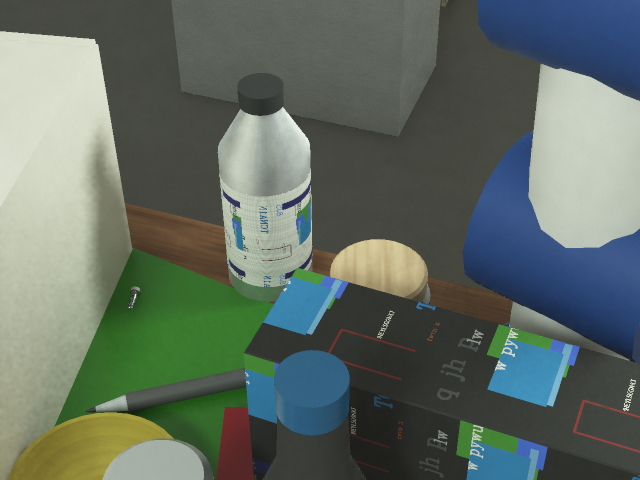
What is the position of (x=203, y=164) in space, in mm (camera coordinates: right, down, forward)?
(-261, -169, 2451)

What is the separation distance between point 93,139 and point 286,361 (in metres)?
0.336

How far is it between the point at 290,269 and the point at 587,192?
11.37 inches

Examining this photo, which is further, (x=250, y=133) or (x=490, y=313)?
(x=490, y=313)

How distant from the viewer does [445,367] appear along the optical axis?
0.531 meters

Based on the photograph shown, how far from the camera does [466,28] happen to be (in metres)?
2.873

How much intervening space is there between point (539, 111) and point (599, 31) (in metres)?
0.082

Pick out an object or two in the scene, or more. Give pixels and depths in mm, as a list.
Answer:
- bottle (265, 191): 723 mm

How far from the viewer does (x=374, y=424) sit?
536 millimetres

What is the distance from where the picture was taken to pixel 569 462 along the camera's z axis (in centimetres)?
49.7

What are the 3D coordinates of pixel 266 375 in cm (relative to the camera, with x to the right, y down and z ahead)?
(-2.7, 6.7, 54.5)

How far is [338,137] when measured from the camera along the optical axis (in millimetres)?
2522

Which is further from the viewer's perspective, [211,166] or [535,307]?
[211,166]

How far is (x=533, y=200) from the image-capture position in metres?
0.571

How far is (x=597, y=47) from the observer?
463 mm

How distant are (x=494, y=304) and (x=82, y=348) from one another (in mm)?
292

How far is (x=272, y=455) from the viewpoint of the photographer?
23.15 inches

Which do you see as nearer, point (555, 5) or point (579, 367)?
point (555, 5)
